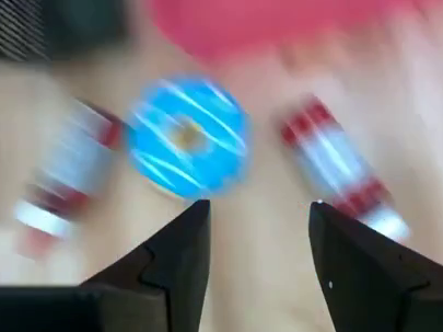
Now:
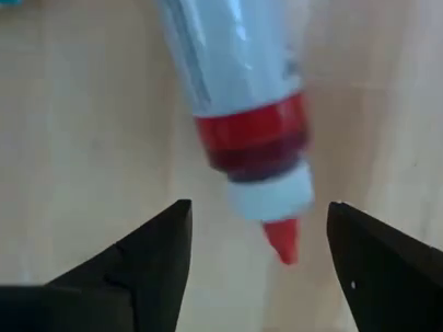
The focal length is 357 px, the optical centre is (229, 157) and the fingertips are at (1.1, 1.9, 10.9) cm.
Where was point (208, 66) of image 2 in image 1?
[326, 174]
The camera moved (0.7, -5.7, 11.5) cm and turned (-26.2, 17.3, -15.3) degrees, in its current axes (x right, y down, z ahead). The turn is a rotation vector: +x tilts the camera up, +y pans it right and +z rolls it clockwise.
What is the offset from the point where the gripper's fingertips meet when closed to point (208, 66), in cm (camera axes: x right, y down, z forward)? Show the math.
Same point in image 1: (326, 174)
Lens distortion: small
Without the rotation = (326, 174) rotated by (26.2, -17.3, 15.3) degrees = (233, 18)
Parallax in y = 18 - 66 = -48 px
Pixels from centre = 18 - 157 = -139 px
Depth = (focal length × move down - pixels from centre × move ahead) / parallax = (357 × (-5.7) - (-139) × 11.5) / (-48) = (-2034.9 - (-1598.5)) / (-48) = -436.4 / (-48) = 9.1 cm
Right of the camera = (x - centre x) × depth / focal length = (208 - 229) × 9.1 / 357 = -0.5 cm
Down from the camera = (y - centre y) × depth / focal length = (66 - 157) × 9.1 / 357 = -2.3 cm
Offset = (right, down, depth) - fingertips = (-0.5, -2.3, 9.1) - (1.1, 1.9, 10.9) = (-1.6, -4.2, -1.8) cm
Between the fingers? no
